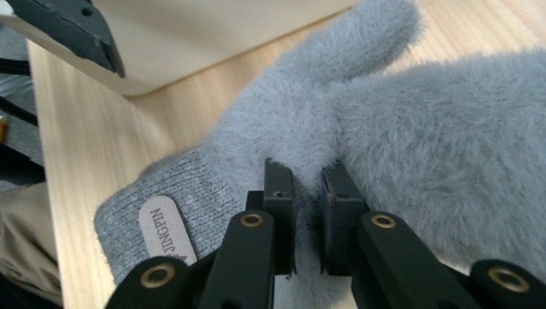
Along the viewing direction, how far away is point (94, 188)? The camera is 20.6 cm from point (94, 188).
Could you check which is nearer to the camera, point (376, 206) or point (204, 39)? Going with point (376, 206).
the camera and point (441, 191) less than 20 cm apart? yes
